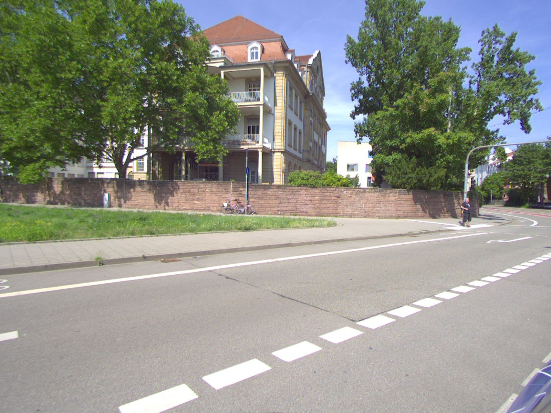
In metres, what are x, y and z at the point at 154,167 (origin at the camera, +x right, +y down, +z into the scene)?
(-14.75, -4.56, 41.50)

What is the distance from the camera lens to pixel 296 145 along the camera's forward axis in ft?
144

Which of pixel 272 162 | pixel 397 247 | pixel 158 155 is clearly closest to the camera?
pixel 397 247

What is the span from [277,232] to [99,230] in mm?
6568

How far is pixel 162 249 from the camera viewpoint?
30.7 feet

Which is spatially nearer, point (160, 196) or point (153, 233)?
point (153, 233)

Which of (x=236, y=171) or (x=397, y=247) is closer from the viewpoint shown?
(x=397, y=247)

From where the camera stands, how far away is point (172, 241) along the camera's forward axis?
1072 cm

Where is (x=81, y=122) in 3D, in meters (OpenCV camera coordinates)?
(-15.18, -6.32, 26.70)

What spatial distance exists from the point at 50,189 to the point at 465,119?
37.1 meters

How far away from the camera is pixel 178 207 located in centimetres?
2625

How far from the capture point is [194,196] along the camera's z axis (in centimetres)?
2592

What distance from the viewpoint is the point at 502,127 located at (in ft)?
87.5

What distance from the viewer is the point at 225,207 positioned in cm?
2455

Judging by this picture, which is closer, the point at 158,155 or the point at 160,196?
the point at 160,196

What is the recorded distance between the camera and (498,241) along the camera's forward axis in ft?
44.8

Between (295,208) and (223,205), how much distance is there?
209 inches

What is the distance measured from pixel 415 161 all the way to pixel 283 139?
49.9ft

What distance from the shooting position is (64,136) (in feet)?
88.8

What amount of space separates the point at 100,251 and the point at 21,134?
20992mm

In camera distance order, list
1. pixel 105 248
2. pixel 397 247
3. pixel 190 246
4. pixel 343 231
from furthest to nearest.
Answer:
1. pixel 343 231
2. pixel 397 247
3. pixel 190 246
4. pixel 105 248

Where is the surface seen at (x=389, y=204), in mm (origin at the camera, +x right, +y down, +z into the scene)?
(8920, -126, 26690)

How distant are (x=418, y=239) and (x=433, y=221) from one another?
12122 mm
